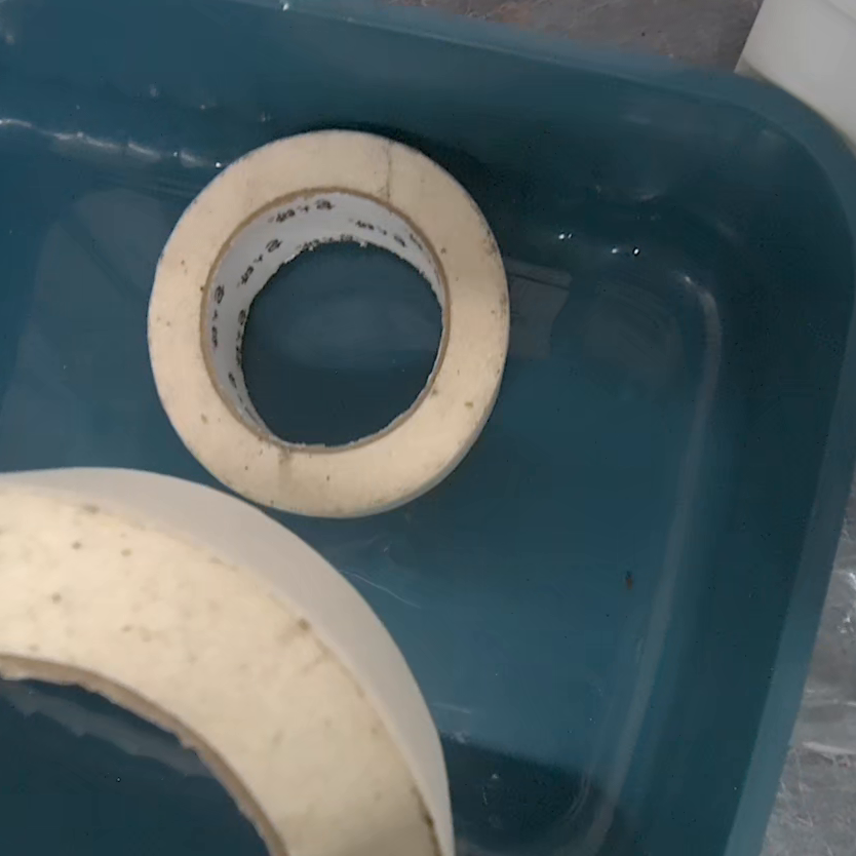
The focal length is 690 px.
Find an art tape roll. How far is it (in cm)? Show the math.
Position in the image: (324, 187)
Edge pixels: (153, 288), (504, 358)
Apparent span = √((504 − 153)² + (358 − 288)²) = 358 px
Actual span ≈ 11.6 cm
Distance from the camera = focal length × actual span ÷ apparent span = 690 × 11.6 ÷ 358 = 22.4 cm
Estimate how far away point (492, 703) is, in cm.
24.8
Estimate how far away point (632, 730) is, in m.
0.24
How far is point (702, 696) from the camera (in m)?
0.21
